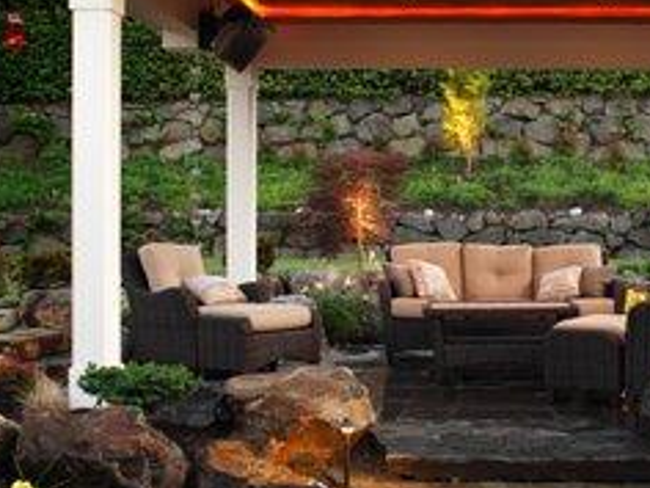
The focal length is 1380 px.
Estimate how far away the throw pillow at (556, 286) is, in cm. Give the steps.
Opposite edges: (536, 283), (580, 283)
True size ≈ 33.8 cm
Apparent size = 580 - 536 = 44 px
Depth = focal length × true size / apparent size = 1380 × 33.8 / 44 = 1060.1 cm
